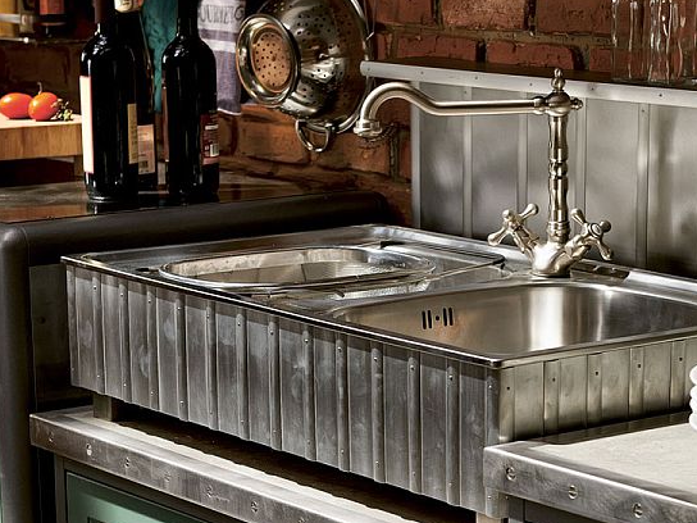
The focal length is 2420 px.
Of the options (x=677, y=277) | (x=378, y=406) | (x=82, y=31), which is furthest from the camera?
(x=82, y=31)

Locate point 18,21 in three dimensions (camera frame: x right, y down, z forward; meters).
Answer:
(-0.70, -0.51, 5.19)

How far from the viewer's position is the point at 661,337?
277cm

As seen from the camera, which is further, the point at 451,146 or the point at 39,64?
the point at 39,64

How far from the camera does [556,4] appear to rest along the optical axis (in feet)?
12.5

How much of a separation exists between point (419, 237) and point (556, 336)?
0.57 meters

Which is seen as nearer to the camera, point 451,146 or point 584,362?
point 584,362

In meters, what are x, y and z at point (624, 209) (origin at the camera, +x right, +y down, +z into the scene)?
(0.41, -0.08, 3.60)

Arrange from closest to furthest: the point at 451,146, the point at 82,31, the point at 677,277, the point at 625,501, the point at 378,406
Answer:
the point at 625,501, the point at 378,406, the point at 677,277, the point at 451,146, the point at 82,31

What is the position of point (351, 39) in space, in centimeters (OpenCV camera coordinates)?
(1, -39, 430)

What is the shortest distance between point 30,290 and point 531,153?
81 cm

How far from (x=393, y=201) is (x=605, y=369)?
163cm

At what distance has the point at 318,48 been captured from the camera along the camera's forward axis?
168 inches

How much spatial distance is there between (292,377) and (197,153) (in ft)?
3.88

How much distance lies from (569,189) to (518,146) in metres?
0.16

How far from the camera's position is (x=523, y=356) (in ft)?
8.52

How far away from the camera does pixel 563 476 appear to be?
2.47 metres

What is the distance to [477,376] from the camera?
2604 mm

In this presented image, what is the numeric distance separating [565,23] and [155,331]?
2.97ft

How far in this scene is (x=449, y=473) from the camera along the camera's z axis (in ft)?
8.84

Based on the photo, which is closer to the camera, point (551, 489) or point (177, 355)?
point (551, 489)

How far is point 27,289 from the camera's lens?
12.1 ft

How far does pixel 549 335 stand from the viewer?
3.37 meters
